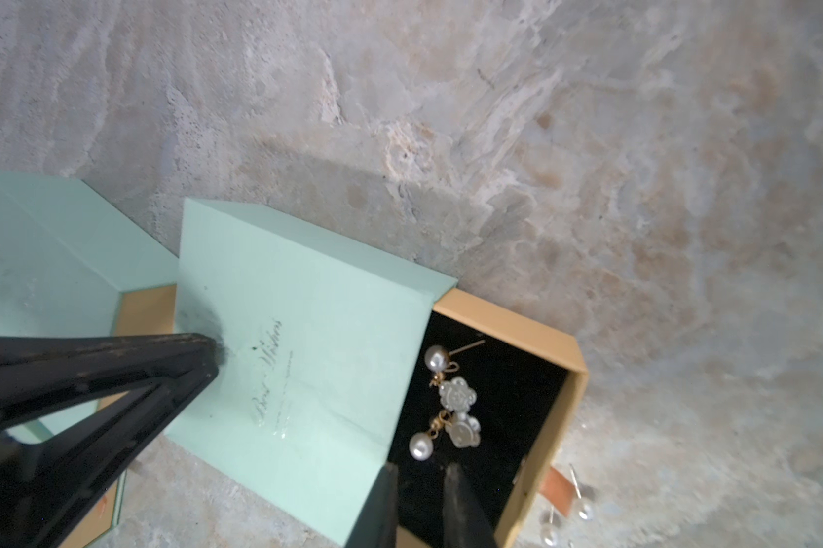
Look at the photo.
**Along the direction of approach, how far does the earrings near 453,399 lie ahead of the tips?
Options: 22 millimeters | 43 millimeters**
22 millimeters

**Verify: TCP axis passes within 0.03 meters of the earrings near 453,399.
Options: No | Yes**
Yes

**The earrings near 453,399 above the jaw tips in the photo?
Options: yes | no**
yes

